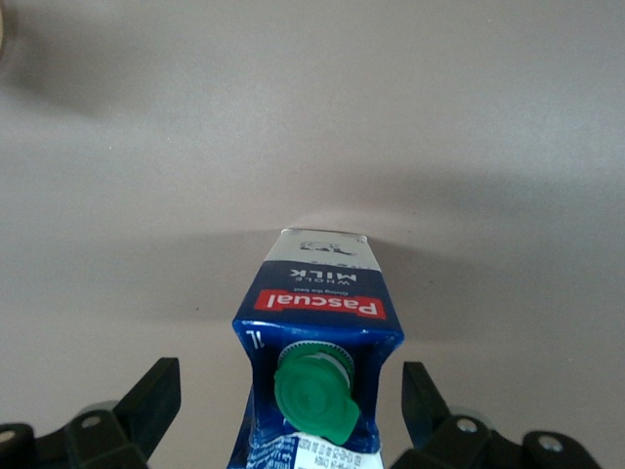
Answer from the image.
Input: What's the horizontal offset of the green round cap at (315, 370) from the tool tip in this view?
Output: From here, 0.4 inches to the right.
